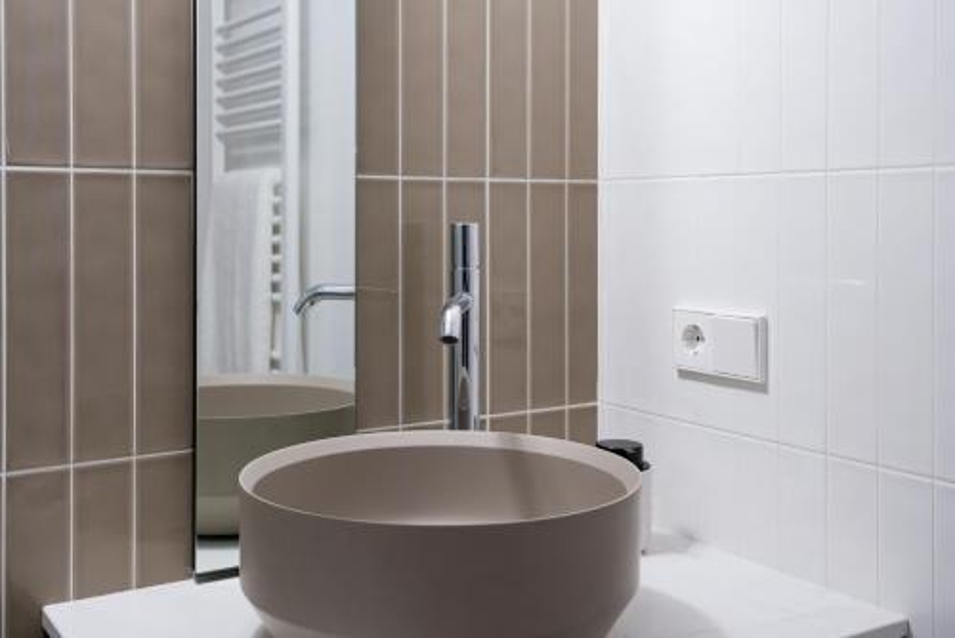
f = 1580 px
Q: Depth reading at the chrome faucet at <465, 327>? Use feet. Just the number.
A: 6
Q: Distance between the chrome faucet at <465, 327> and the light switch at <721, 344> please
Use feet. Just the number.
A: 1
Q: Kindly provide the distance between the beige tile at <35, 319> and the vertical tile at <906, 321>. Use feet. Just the number.
A: 3
Q: Tell me how far into the scene the beige tile at <35, 319> sits, measured from the camera. Use feet. Just the number.
A: 5
Q: From the surface at <20, 331>, how far is the surface at <281, 478>? Use feet. Just the number.
A: 1
